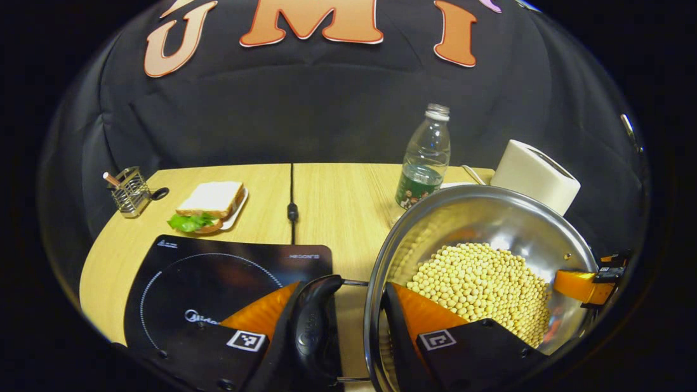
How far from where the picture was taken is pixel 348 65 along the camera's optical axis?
0.194 metres

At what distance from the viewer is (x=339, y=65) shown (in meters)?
0.192

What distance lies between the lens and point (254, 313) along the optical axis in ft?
0.195

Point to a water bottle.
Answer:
[425,157]

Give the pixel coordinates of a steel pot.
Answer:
(473, 214)

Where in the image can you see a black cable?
(292, 204)

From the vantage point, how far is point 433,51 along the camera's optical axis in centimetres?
18.8

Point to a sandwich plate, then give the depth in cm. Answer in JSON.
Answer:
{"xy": [209, 201], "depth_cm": 12.3}

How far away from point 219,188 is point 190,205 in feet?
0.112

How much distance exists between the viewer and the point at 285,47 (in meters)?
0.161

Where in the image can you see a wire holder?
(129,190)

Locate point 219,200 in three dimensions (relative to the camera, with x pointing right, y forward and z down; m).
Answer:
(-0.093, 0.126, 0.004)

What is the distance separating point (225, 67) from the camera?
155 millimetres

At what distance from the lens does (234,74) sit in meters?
0.166

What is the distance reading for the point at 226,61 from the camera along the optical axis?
0.149 m

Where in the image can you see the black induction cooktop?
(212, 274)

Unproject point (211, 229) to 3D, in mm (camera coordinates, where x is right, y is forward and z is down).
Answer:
(-93, 113, 27)
